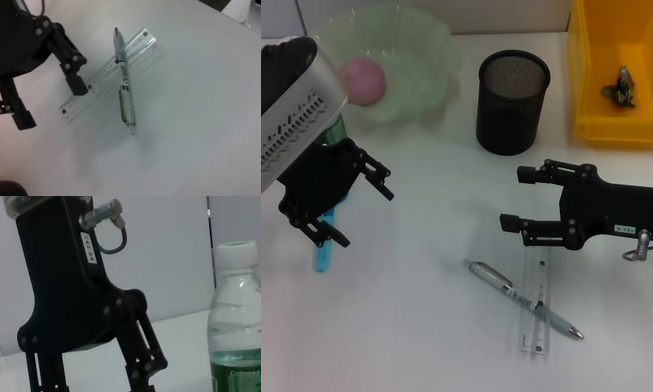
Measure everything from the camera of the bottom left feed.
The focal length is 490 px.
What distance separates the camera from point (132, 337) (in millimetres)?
310

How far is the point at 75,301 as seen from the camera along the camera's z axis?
313 mm

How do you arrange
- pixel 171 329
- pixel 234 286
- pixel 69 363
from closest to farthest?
pixel 234 286 → pixel 69 363 → pixel 171 329

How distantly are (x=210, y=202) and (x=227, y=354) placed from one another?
53.9cm

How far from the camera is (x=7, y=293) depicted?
31.81 inches

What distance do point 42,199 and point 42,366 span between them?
0.366ft

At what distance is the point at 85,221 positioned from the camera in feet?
1.05

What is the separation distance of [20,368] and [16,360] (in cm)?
4.7

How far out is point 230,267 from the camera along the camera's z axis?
1.280 feet

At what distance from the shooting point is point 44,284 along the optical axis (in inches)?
12.69

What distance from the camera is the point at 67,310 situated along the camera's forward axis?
316 mm

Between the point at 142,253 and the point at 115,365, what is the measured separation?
25.2 cm

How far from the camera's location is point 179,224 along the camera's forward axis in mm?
880

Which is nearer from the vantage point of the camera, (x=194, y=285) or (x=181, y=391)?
(x=181, y=391)

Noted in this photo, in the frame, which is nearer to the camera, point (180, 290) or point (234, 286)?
point (234, 286)

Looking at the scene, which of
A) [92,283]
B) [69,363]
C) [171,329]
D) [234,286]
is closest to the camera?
[92,283]

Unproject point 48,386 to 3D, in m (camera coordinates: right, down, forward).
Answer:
(-0.056, 0.063, 0.336)

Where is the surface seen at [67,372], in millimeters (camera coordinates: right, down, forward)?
(-88, 109, 685)

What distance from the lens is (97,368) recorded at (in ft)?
2.24

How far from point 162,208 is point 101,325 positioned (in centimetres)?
58.7

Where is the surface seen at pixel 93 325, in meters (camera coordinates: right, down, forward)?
(-0.023, 0.020, 0.308)

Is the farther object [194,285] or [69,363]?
[194,285]

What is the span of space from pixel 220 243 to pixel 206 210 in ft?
0.21
